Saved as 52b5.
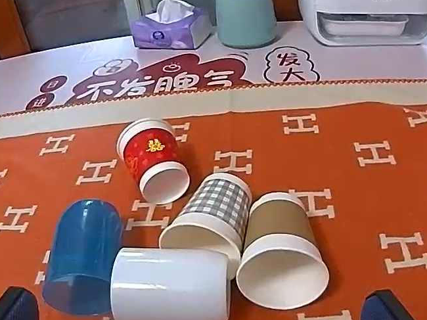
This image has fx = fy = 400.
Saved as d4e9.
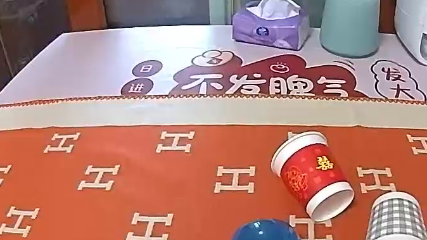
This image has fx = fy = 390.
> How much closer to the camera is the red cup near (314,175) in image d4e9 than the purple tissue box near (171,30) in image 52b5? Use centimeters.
35 centimeters
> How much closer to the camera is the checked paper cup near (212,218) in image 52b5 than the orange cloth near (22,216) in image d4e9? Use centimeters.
8 centimeters
